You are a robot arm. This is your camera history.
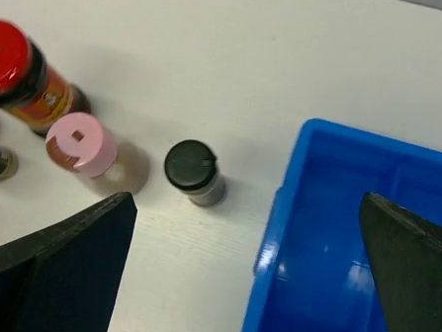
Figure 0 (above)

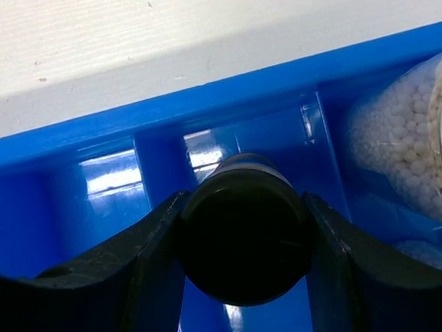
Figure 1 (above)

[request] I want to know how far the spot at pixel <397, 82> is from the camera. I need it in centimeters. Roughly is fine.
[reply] 13cm
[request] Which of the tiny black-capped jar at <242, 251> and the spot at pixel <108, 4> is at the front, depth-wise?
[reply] the tiny black-capped jar at <242, 251>
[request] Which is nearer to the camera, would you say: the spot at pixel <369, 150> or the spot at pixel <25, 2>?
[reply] the spot at pixel <369, 150>
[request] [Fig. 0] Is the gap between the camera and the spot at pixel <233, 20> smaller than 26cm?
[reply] nope
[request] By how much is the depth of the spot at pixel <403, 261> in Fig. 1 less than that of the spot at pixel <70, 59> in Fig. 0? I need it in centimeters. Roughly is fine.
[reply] 37cm
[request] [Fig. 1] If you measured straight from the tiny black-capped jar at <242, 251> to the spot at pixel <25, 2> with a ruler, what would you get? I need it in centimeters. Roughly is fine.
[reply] 21cm
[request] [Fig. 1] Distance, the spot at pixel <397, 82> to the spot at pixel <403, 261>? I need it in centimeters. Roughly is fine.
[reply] 7cm
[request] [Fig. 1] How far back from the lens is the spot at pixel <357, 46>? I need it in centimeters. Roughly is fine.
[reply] 14cm
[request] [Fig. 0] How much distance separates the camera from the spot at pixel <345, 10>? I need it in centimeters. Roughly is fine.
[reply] 44cm
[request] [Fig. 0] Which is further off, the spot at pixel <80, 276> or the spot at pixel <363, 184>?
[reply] the spot at pixel <363, 184>
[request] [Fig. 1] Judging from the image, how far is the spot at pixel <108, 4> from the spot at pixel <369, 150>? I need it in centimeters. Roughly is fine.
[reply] 18cm
